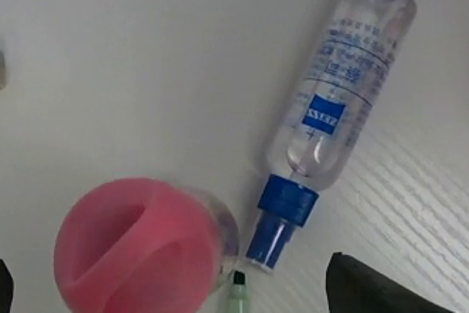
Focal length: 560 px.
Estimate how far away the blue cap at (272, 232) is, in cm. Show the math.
Actual span ≈ 3.7 cm
Edge pixels: (259, 262), (295, 182)
Span in the image = sqrt((295 - 259)^2 + (262 - 182)^2) = 88 px
Depth = focal length * actual span / span in the image = 560 * 3.7 / 88 = 23.5 cm
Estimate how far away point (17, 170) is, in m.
0.269
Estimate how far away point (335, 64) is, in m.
0.228
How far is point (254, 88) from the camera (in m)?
0.258
